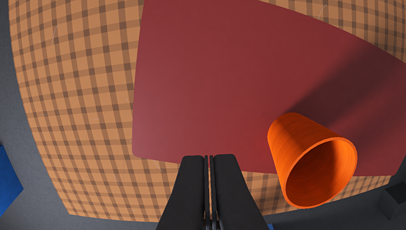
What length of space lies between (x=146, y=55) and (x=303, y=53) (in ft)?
0.634

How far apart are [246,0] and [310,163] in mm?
220

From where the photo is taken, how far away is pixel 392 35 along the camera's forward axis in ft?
0.723

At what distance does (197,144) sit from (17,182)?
2.022 m

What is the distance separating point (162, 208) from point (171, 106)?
0.182 metres

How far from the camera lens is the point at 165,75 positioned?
24.4cm

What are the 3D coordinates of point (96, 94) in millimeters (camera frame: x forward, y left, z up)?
(250, 140, 27)

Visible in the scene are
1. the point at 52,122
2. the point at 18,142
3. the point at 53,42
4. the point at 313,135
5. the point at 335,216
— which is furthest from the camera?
the point at 335,216

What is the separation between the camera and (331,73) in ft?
0.805

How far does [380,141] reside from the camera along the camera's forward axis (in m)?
0.289

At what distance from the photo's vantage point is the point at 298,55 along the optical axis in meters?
0.237

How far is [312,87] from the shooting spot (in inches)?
9.92

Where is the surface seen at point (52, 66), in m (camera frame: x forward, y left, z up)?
(0.233, 0.208, 0.067)

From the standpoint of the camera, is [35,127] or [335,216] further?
[335,216]

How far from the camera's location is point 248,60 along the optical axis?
23.9cm

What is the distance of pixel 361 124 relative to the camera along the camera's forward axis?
275 mm

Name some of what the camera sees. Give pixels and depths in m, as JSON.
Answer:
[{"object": "cup", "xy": [315, 165], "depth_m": 0.240}]

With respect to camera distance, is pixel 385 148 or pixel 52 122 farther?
pixel 385 148
